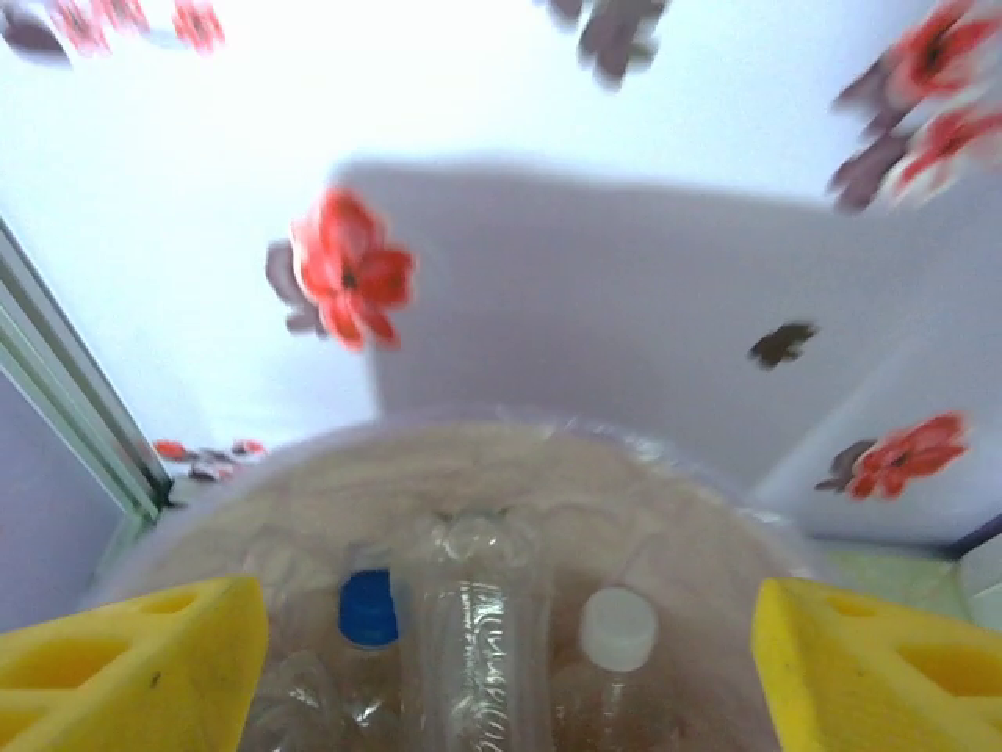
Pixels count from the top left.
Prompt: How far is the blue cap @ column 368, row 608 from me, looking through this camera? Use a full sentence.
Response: Along the camera's viewing axis, the blue cap @ column 368, row 608 is 261 mm out.

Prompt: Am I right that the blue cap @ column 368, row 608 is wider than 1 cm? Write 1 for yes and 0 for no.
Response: 1

